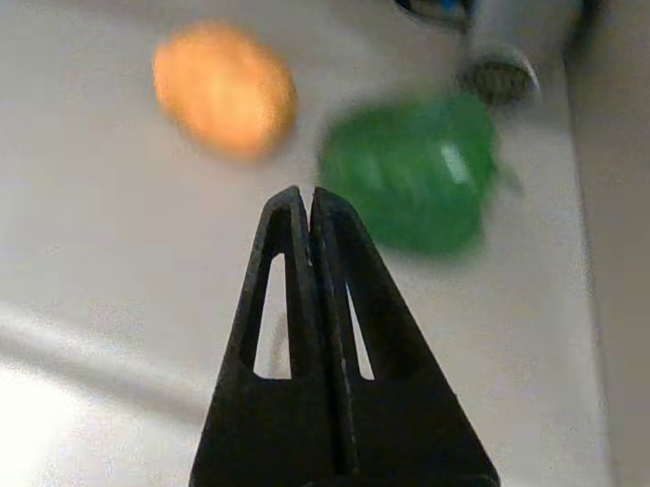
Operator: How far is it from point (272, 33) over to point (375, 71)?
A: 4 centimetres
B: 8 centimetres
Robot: B
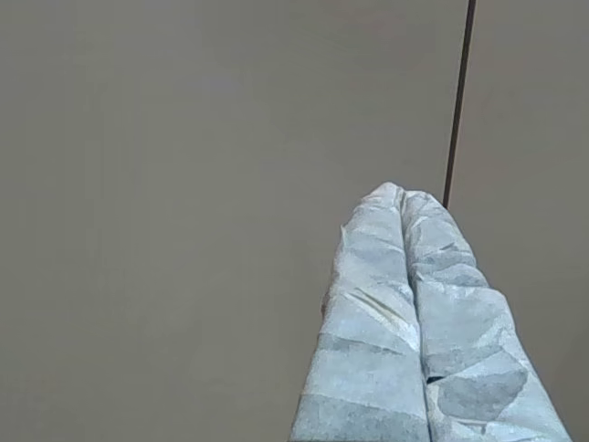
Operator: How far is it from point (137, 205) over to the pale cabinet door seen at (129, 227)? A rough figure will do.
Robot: 2 centimetres
